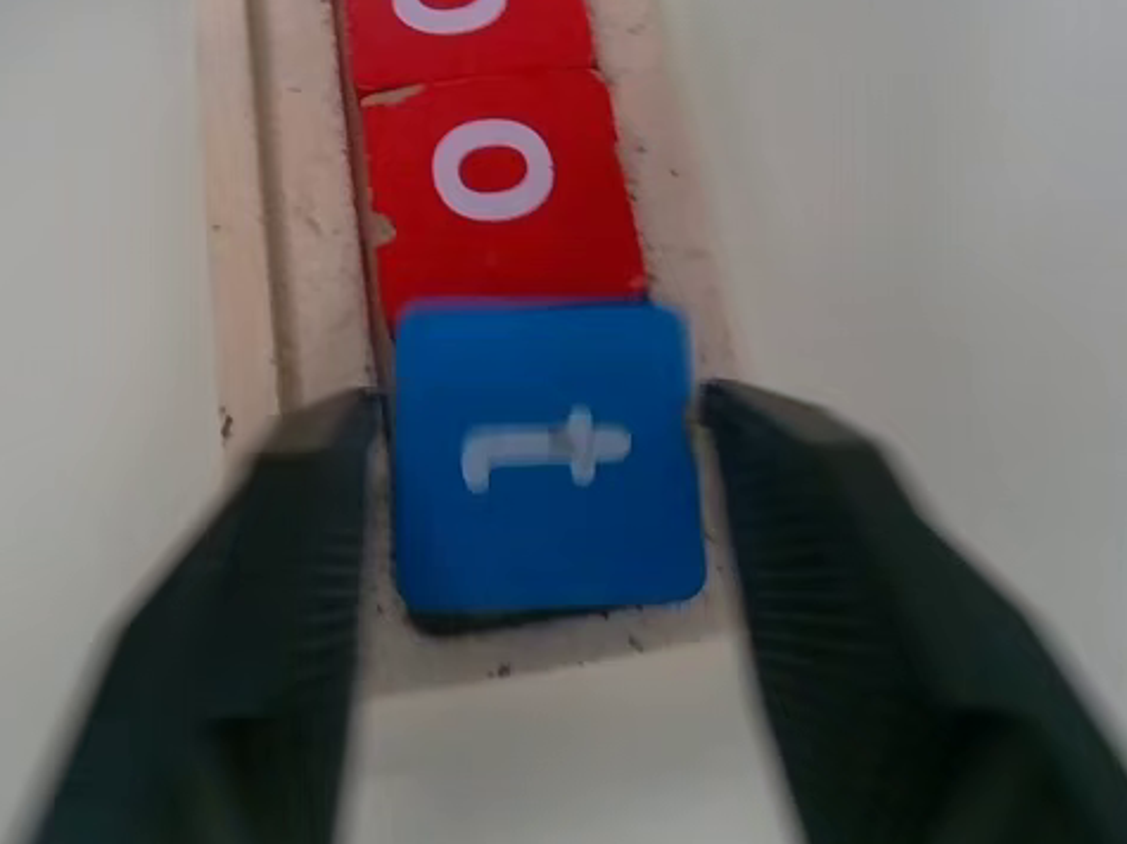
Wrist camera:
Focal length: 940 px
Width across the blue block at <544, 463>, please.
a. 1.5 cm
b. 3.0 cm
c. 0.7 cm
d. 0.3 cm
b
